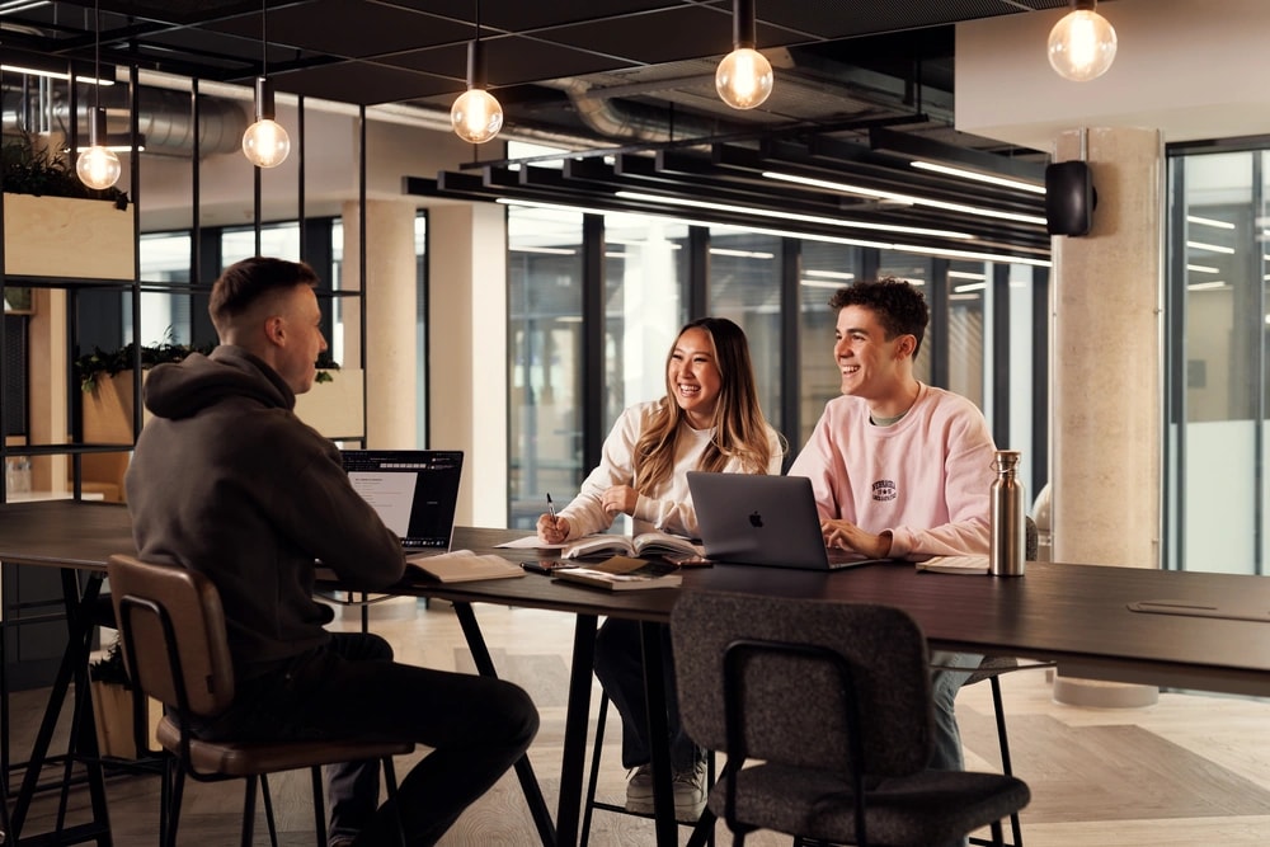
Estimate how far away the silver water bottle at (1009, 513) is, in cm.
329.9
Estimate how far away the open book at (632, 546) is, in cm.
368.9
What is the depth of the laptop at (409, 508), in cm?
398.6
